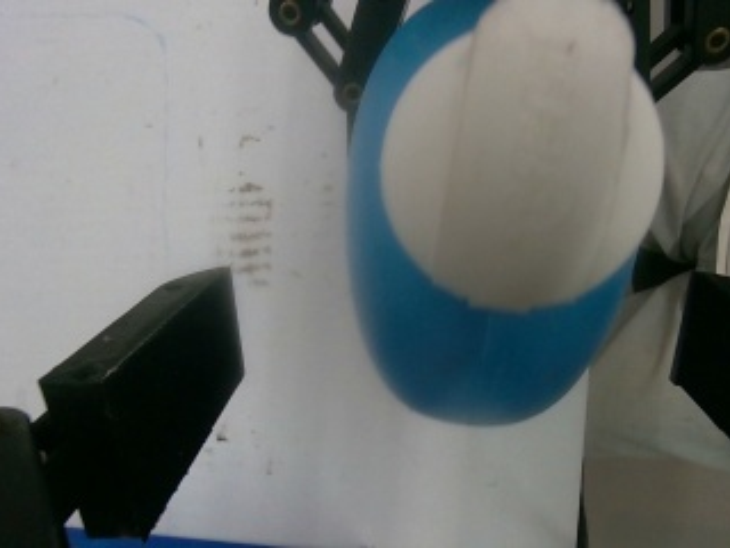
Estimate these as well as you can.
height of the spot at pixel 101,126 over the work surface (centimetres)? roughly 0.0 cm
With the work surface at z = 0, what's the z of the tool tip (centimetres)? roughly 22.3 cm
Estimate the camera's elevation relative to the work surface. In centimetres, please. roughly 33.6 cm
